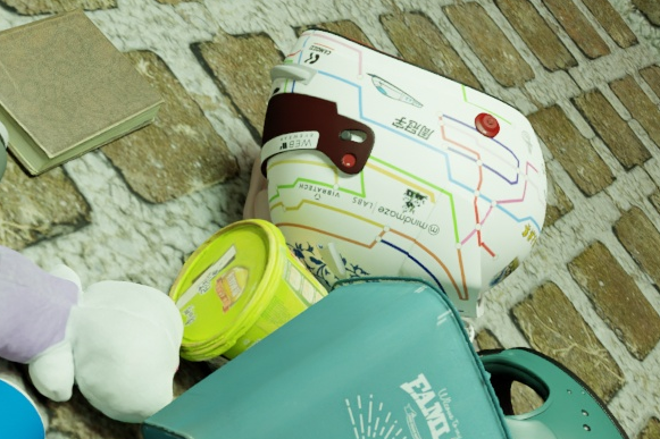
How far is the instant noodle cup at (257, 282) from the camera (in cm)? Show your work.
Opposite edges: (180, 356), (307, 269)
Physical size ≈ 14.3 cm
Size in the image = √((307 − 180)² + (356 − 269)²) = 154 px
Focal length ≈ 1040 px
Distance = focal length × physical size ÷ size in the image = 1040 × 14.3 ÷ 154 = 96.6 cm
